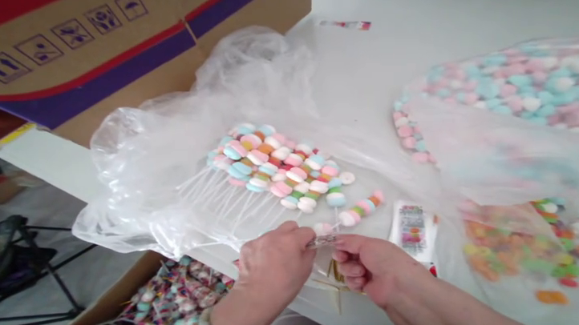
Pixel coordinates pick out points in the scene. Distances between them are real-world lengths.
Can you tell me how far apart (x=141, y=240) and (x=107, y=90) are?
27.9 centimetres

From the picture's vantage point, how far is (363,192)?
0.399 meters

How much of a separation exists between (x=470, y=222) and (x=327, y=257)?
0.204 metres

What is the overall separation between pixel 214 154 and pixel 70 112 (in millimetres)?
186

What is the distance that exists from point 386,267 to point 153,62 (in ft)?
1.551

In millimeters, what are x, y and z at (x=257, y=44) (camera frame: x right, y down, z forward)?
(-61, -324, 552)

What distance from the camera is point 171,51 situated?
1.390ft

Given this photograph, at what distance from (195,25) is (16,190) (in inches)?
52.61

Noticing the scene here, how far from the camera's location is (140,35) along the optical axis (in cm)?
36.9

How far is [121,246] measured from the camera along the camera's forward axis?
0.362 meters

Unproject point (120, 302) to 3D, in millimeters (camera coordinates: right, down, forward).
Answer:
(-380, 429, 626)

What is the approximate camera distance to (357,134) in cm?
40.8

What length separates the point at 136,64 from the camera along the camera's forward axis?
39.3 centimetres

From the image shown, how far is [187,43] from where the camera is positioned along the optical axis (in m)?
0.435

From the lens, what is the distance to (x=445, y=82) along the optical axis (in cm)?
41.6

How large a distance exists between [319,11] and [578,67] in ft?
2.897

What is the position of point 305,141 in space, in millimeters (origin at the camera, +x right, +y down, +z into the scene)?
(27, -42, 404)

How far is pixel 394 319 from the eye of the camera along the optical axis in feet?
0.710
